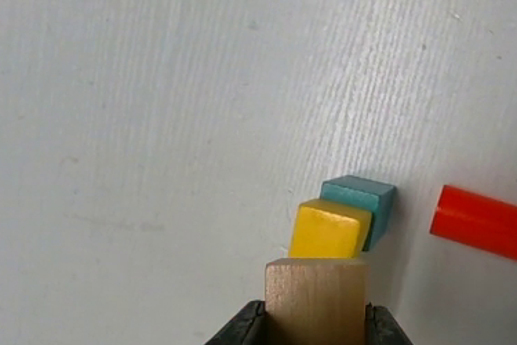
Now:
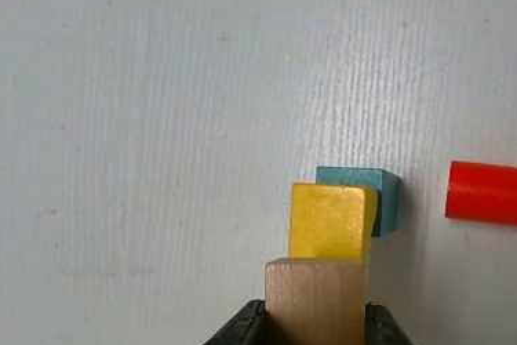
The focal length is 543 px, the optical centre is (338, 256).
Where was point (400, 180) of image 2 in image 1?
[396, 189]
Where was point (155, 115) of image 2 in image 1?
[180, 87]
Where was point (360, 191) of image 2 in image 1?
[356, 220]
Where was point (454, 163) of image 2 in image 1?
[445, 187]
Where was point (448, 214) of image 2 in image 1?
[433, 231]
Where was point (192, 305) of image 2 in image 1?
[195, 266]
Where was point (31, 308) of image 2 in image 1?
[47, 243]
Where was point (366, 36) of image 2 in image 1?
[386, 50]
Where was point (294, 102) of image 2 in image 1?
[311, 100]
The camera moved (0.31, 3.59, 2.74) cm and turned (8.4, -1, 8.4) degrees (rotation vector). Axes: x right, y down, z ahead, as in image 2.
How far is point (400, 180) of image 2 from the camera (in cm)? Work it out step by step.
Same point in image 1: (396, 189)
Lens distortion: small
Without the rotation = (396, 189) rotated by (-8.4, 1, -8.4) degrees = (401, 260)
Shift in y = 260 - 180 = 80 px
Pixels from centre = 260 - 256 = 4 px
Depth = (focal length * move down - pixels from centre * move ahead) / shift = (543 * 3.59 - 4 * 2.74) / 80 = (1949.37 - 10.96) / 80 = 1938.41 / 80 = 24.2 cm
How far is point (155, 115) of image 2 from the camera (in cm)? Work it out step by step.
Same point in image 1: (180, 87)
Lens distortion: small
Without the rotation = (180, 87) rotated by (-8.4, 1, -8.4) degrees = (178, 194)
Shift in y = 194 - 115 = 79 px
Pixels from centre = 194 - 256 = -62 px
Depth = (focal length * move down - pixels from centre * move ahead) / shift = (543 * 3.59 - (-62) * 2.74) / 79 = (1949.37 - (-169.88)) / 79 = 2119.25 / 79 = 26.8 cm
